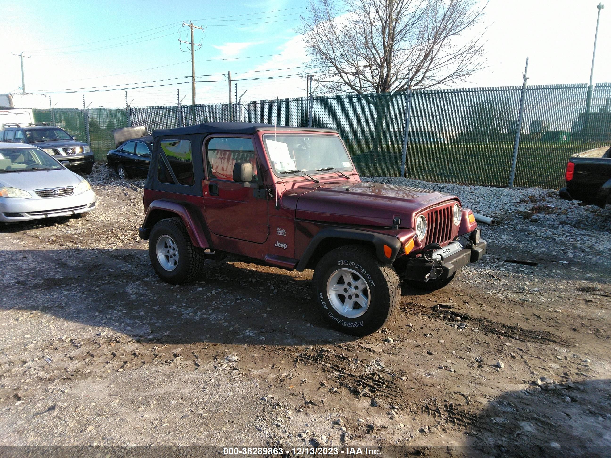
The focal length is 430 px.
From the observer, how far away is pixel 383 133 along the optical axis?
43.0 feet

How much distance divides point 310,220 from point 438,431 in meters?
2.09

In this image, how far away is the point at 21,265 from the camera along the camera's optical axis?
606cm

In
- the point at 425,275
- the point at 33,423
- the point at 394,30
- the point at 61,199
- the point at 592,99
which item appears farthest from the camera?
the point at 394,30

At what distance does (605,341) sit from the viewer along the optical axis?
386 cm

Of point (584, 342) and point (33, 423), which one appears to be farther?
point (584, 342)

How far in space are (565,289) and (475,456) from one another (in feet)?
11.5

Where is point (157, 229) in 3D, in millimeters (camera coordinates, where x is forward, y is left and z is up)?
(5336, 1854, -4)

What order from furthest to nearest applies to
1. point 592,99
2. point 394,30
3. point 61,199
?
point 394,30 > point 592,99 > point 61,199

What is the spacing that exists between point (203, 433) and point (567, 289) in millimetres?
4587

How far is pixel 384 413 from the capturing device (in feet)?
9.39

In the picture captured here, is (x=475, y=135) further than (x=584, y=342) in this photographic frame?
Yes

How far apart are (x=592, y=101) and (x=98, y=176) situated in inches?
617

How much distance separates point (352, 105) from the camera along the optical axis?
13.5 meters

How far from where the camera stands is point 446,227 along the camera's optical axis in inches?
167

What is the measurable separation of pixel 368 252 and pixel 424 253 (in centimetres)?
51

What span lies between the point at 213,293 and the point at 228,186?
1.34m

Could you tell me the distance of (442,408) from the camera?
2914 mm

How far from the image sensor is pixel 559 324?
13.8 ft

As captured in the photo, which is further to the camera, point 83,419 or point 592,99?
point 592,99

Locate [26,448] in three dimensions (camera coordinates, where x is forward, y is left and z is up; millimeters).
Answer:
(2545, 1672, -1315)

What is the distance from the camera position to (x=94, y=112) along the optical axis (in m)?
21.5

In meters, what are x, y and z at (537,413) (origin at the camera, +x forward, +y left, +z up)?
(2.85, -1.56, -1.24)
